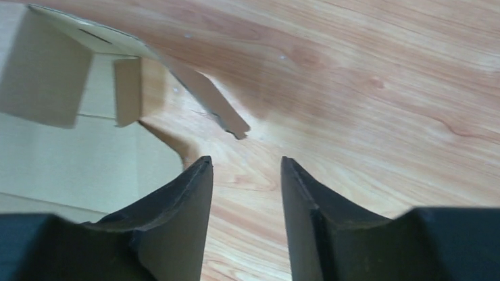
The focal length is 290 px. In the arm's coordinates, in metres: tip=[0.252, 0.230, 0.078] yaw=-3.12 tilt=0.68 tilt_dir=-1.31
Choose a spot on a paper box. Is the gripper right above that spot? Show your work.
Paper box: pixel (61, 150)
Going straight down, the gripper lands at: (257, 134)
Gap right in the image ~ -0.173 m
Gap up in the image ~ -0.020 m
Image right, in the arm's axes = (cos(yaw), sin(yaw)) = (cos(-3.12), sin(-3.12)) = (-1.000, -0.022)
Image up, in the arm's axes = (-sin(yaw), cos(yaw)) = (0.022, -1.000)
Move = gap right * image right + gap up * image up = -0.173 * (-1.000, -0.022) + (-0.020) * (0.022, -1.000) = (0.173, 0.024) m
New position = tip + move = (0.252, 0.230) + (0.173, 0.024) = (0.425, 0.254) m
Distance to move = sqrt(0.173**2 + 0.024**2) = 0.175 m
Lined up (within 0.02 m)? 0.175 >= 0.02, so no
